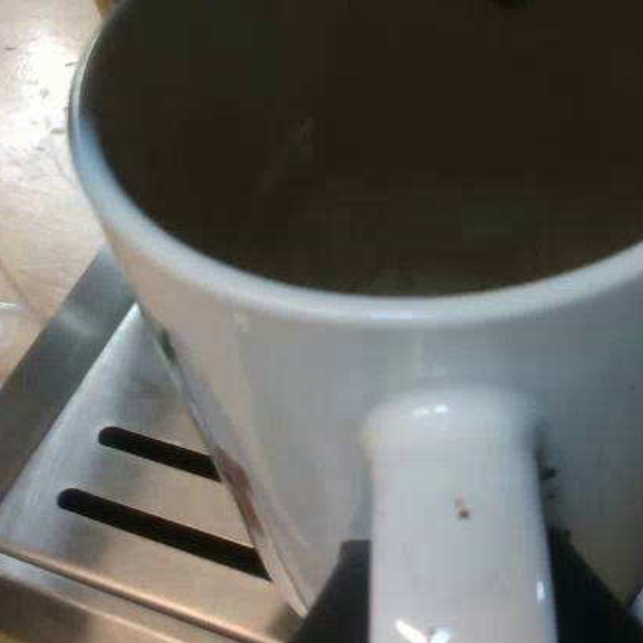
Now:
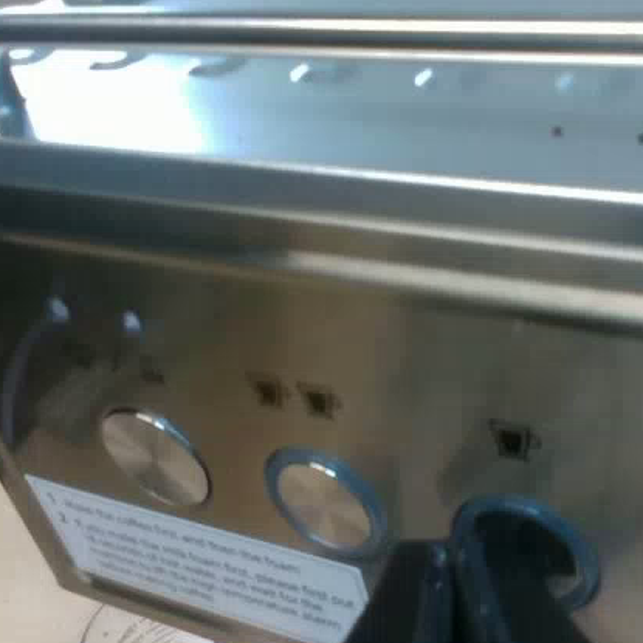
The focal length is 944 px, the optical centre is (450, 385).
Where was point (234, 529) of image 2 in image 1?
out of view
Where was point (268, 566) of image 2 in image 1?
out of view
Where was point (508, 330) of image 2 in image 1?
out of view
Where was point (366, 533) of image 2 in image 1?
out of view
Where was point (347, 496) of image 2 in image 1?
out of view
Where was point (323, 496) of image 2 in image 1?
out of view
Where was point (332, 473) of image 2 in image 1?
out of view
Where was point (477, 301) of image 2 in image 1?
out of view
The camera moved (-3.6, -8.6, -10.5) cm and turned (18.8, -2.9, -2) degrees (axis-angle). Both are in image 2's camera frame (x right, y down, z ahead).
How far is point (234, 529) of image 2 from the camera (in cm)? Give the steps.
In image 1: out of view, so can't triangulate
Depth ~ 15.0 cm
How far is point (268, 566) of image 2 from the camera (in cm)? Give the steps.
In image 1: out of view, so can't triangulate
Depth ~ 15.3 cm
